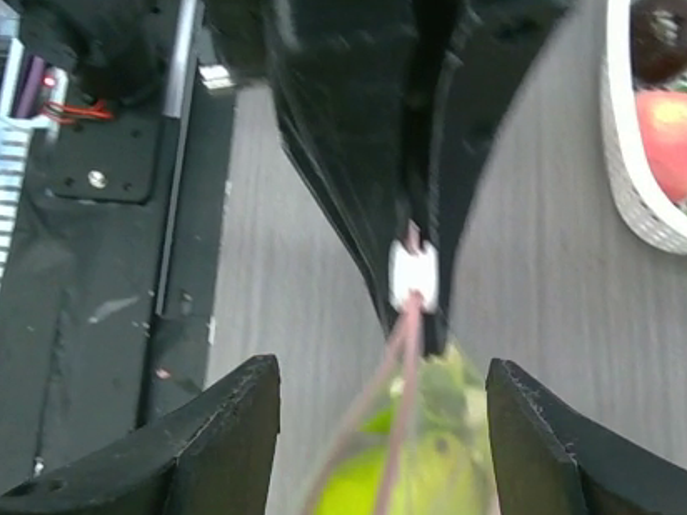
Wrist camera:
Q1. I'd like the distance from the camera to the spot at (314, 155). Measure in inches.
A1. 5.5 in

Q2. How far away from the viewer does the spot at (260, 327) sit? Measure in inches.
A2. 17.8 in

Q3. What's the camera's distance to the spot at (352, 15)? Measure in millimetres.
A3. 109 mm

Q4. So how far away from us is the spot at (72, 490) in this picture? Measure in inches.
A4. 2.9 in

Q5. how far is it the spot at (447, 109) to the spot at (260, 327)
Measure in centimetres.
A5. 33.7 cm

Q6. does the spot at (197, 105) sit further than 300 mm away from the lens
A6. yep

